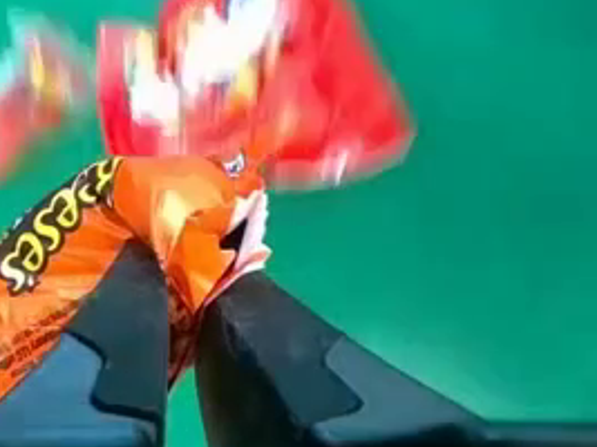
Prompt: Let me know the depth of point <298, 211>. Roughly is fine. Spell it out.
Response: Twenty-one centimetres

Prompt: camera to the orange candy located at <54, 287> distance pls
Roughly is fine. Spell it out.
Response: Eleven centimetres

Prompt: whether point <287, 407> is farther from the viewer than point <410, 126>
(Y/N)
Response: N

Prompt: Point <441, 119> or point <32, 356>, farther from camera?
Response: Point <441, 119>

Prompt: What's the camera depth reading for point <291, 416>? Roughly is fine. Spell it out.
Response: Seven centimetres

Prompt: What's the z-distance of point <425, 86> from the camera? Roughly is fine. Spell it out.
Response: Twenty centimetres

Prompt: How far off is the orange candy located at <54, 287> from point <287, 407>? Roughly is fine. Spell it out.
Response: Five centimetres

